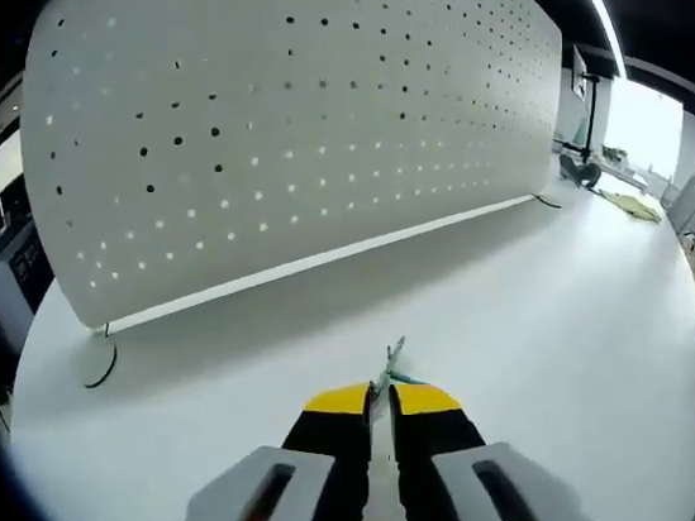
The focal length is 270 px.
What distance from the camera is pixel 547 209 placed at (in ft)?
1.223

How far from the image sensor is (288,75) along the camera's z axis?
0.484ft

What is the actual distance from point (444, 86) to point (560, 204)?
0.395 m

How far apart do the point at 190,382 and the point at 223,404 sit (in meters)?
0.030

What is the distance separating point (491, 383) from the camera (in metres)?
0.131

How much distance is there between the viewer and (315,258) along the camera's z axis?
0.238 metres

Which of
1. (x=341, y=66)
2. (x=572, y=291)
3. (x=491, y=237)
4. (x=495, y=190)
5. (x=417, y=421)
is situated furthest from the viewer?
(x=495, y=190)

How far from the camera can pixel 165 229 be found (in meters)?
0.158

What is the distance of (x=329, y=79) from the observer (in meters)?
0.162

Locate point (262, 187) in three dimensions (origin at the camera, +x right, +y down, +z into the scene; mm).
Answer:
(-62, -52, 183)

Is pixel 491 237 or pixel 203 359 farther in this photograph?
pixel 491 237

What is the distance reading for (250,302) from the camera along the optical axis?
0.655 ft

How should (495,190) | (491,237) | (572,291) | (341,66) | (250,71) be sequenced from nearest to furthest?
(250,71), (341,66), (572,291), (491,237), (495,190)

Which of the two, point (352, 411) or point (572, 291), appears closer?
point (352, 411)

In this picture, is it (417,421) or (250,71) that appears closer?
(417,421)

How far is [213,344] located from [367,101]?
21.4 cm

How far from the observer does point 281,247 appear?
0.708 ft

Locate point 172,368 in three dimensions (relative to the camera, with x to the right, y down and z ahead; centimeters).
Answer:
(-12.1, 7.2, 14.3)

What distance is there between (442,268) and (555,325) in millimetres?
115

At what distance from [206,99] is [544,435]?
28.4 cm

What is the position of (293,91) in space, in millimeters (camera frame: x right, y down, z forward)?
(-41, -116, 156)

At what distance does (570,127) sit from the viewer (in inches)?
108.34

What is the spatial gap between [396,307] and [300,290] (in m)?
0.077
